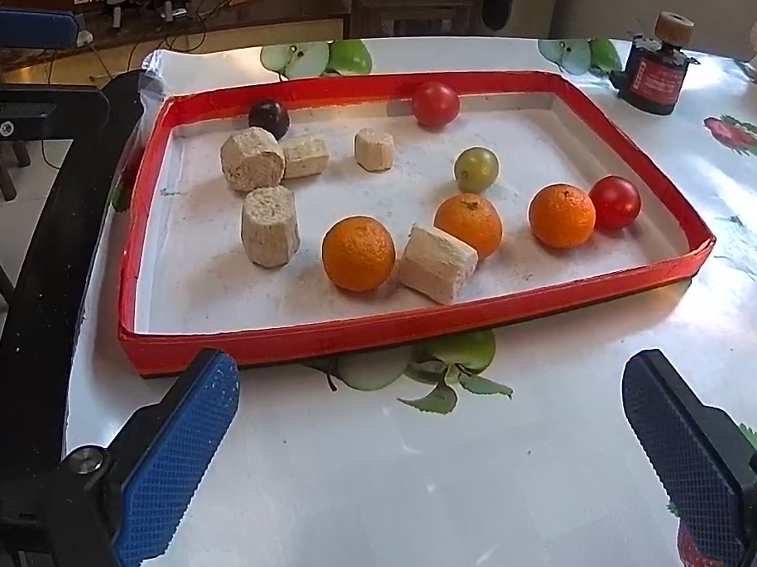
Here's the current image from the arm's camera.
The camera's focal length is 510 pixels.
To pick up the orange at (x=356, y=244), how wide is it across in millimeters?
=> 34 millimeters
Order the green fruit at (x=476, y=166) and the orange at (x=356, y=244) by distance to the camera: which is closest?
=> the orange
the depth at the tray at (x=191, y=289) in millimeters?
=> 227 millimeters
